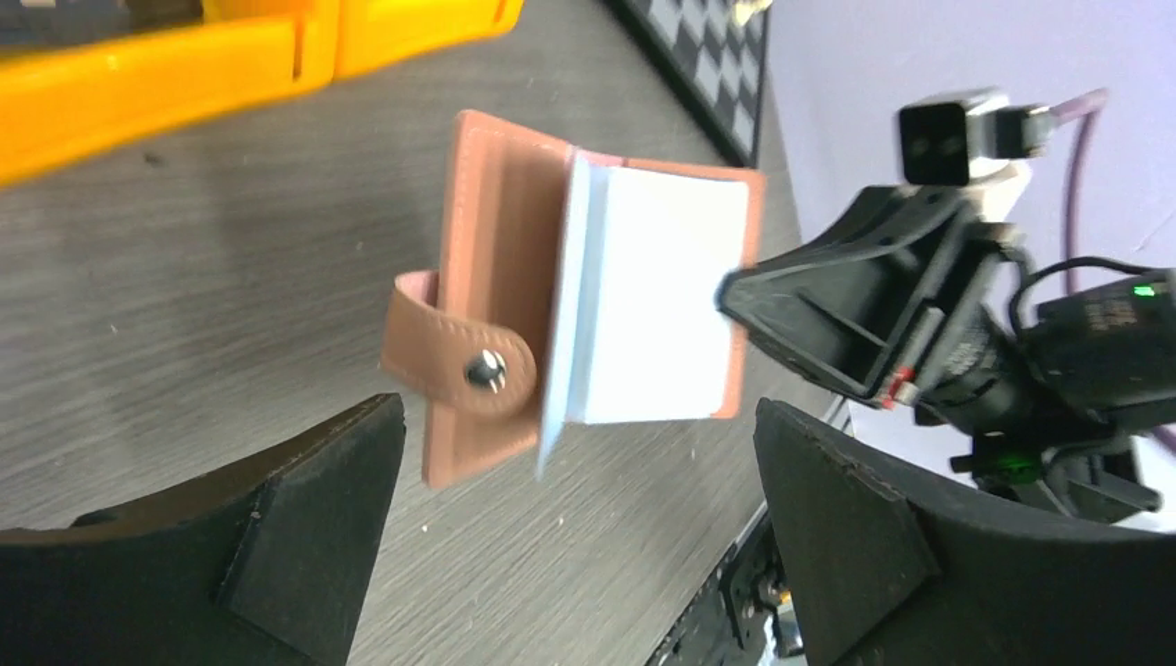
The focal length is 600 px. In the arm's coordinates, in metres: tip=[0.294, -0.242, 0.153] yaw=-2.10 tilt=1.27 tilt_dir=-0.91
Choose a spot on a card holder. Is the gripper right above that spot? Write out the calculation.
Card holder: pixel (468, 326)
Going straight down, the gripper lands at: (493, 414)
Offset right in the picture ≈ -0.013 m
Offset up in the picture ≈ 0.022 m
Picture right, in the arm's axes = (cos(yaw), sin(yaw)) = (cos(-2.10), sin(-2.10)) = (-0.505, -0.863)
Picture up, in the arm's axes = (-sin(yaw), cos(yaw)) = (0.863, -0.505)
Move = offset right × picture right + offset up × picture up = -0.013 × (-0.505, -0.863) + 0.022 × (0.863, -0.505) = (0.026, 0.000) m
Goal = tip + move = (0.294, -0.242) + (0.026, 0.000) = (0.320, -0.242) m
Length of the move = √(0.026² + 0.000²) = 0.026 m
Lined up (within 0.02 m)? 0.026 ≥ 0.02, so no
